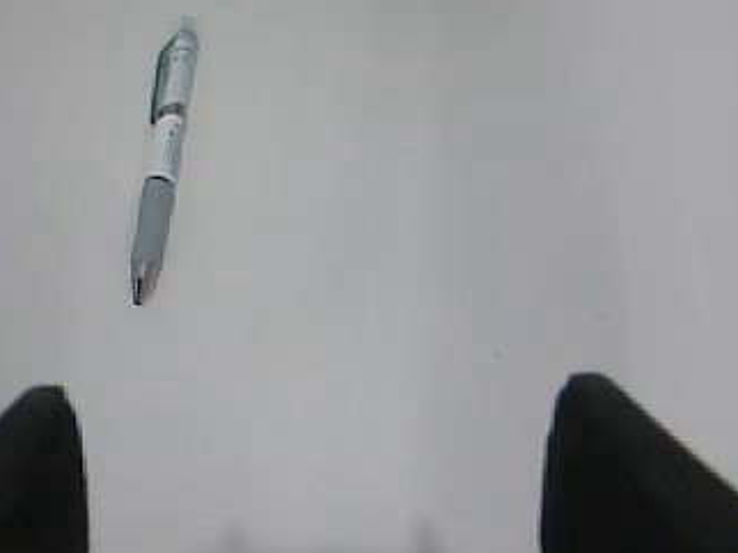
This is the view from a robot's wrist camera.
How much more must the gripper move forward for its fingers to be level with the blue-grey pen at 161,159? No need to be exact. ~30 cm
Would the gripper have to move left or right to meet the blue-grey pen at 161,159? left
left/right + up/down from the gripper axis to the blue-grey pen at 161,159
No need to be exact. 5 cm to the left / 8 cm down
